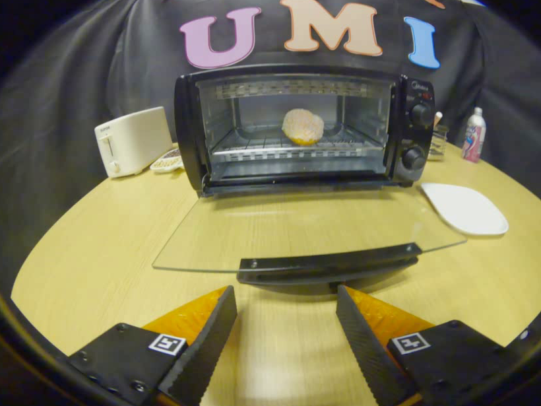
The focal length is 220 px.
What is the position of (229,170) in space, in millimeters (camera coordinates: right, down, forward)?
(-56, -51, 290)

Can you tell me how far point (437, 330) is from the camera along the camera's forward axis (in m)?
0.055

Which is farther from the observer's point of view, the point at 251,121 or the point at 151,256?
the point at 251,121

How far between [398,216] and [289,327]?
20.5 centimetres

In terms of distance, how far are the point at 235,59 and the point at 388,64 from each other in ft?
1.725

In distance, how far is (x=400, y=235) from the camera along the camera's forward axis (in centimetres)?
21.1

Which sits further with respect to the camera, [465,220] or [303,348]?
[465,220]

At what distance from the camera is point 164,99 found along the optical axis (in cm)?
63.6

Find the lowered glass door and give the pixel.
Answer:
(287,228)

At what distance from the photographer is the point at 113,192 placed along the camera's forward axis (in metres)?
0.359

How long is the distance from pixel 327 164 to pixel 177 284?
249 millimetres

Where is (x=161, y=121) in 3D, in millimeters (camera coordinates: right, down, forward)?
(-305, -255, 500)

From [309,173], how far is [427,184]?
0.709 ft

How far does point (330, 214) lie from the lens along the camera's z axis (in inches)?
10.04

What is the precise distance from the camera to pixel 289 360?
0.354 feet

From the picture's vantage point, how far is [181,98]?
0.205 meters

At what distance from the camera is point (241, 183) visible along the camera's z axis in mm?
277

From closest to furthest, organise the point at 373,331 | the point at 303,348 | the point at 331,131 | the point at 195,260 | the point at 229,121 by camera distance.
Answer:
the point at 373,331 < the point at 303,348 < the point at 195,260 < the point at 229,121 < the point at 331,131
